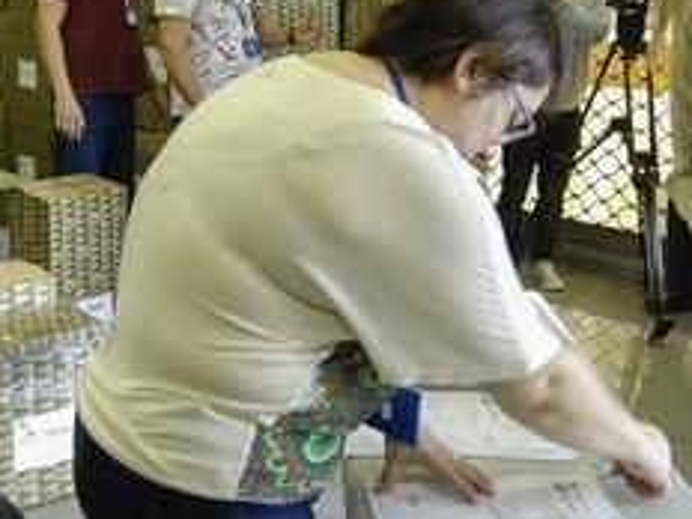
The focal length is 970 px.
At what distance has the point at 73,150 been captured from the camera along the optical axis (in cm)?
369

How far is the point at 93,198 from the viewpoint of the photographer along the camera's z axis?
304 cm

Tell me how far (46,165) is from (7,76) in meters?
0.56

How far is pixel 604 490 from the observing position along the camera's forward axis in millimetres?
1209

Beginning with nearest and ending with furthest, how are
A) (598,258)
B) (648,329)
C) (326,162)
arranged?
(326,162) → (648,329) → (598,258)

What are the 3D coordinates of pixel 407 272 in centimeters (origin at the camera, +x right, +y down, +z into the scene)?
(5, 1, 89)

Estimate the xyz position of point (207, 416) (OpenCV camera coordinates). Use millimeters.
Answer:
(-141, 154, 969)

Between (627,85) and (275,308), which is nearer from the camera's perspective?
(275,308)

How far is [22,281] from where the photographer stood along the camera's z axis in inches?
99.5

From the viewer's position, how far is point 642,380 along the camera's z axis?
3.36 metres

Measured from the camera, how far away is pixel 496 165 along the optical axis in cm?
434

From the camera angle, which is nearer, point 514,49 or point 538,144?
point 514,49

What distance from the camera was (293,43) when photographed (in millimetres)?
3603

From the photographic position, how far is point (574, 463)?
4.16 feet

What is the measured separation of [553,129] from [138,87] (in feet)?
5.63

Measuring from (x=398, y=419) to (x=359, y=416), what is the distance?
5.4 inches

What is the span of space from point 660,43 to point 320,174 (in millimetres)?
716

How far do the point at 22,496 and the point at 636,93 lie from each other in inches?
130

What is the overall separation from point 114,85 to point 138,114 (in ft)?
1.40

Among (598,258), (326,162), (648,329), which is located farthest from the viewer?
(598,258)

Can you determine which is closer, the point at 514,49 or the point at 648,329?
the point at 514,49

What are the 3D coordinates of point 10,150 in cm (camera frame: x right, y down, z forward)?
(-171, -55, 474)

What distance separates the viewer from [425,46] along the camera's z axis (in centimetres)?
101
